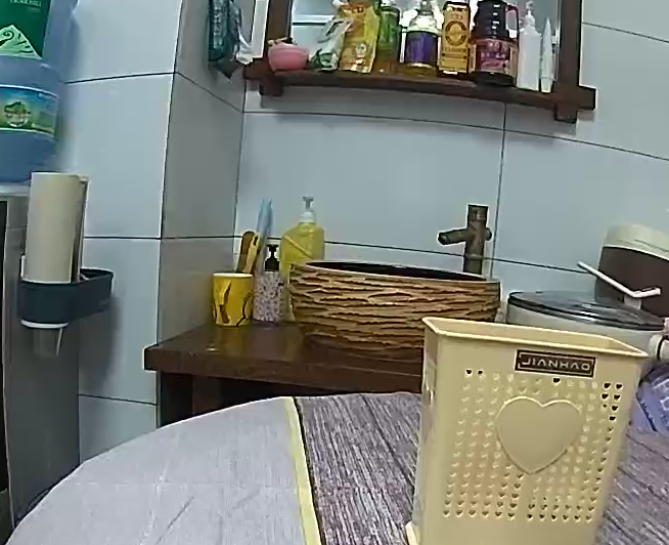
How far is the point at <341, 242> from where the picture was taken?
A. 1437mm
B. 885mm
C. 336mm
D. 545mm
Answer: A
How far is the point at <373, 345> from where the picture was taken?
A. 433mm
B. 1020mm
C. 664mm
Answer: B
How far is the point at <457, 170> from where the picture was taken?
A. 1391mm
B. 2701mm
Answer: A
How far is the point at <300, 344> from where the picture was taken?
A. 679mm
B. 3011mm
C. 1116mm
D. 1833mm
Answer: C
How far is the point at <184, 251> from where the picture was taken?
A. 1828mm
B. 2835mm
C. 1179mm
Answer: C
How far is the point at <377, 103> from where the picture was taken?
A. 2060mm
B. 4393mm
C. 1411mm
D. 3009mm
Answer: C
